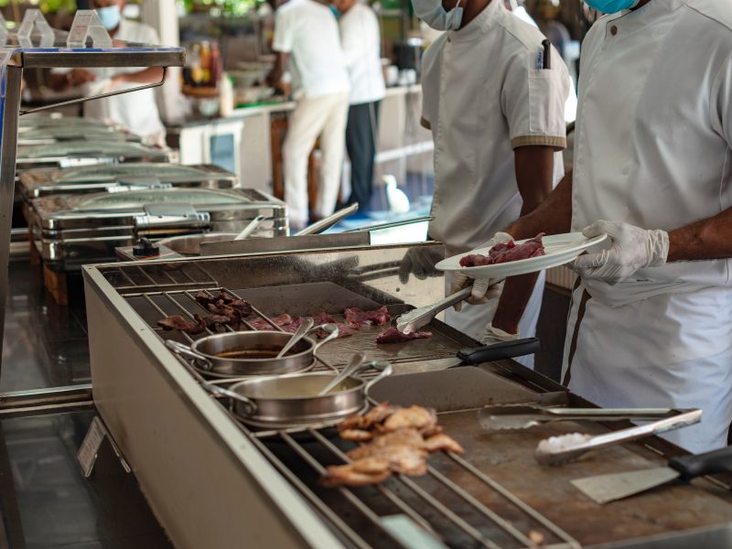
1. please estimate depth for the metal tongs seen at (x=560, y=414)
228.2 cm
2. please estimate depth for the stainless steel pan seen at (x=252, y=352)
250.0 cm
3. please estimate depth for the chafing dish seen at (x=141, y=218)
350.5 cm
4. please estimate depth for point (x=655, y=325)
292.3 cm
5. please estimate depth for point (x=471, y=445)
231.6 cm
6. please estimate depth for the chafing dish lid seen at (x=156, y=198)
371.8 cm
